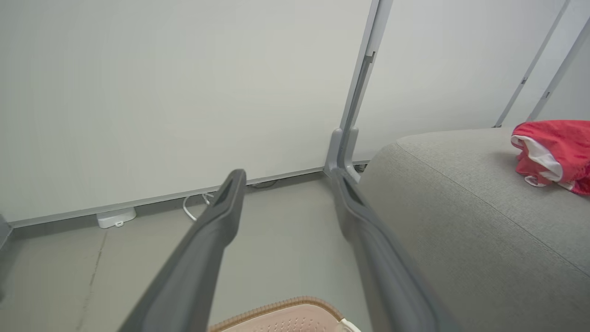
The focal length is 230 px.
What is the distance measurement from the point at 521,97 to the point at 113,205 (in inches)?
73.44

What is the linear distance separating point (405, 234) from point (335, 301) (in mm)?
229

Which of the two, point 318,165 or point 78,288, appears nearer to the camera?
point 78,288

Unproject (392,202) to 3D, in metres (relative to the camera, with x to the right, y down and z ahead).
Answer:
(0.222, 0.099, 0.511)

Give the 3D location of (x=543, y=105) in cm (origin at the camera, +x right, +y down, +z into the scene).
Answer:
(127.7, -27.7, 109.4)

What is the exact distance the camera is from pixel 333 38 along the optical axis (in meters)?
0.620

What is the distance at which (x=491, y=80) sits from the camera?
103.1 cm

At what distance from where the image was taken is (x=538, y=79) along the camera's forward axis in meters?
1.086

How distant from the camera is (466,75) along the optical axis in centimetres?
94.0

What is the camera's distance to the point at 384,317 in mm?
50

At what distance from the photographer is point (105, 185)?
55.1cm

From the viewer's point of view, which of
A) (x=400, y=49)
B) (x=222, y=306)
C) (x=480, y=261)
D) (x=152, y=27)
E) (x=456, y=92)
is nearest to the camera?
(x=480, y=261)

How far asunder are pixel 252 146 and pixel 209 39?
0.999ft

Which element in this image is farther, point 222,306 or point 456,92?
point 456,92

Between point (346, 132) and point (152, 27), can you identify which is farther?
point (346, 132)

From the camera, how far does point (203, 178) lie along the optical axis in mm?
668

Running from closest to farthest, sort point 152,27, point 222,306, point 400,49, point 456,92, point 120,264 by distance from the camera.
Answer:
point 152,27 < point 222,306 < point 120,264 < point 400,49 < point 456,92

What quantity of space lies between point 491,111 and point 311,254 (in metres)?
1.276

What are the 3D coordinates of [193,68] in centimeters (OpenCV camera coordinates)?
(-23.1, -20.6, 50.7)

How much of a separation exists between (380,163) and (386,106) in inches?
15.28

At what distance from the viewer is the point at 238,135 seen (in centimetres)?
64.6

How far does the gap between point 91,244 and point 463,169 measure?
2.914 ft

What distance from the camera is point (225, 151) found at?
25.69 inches
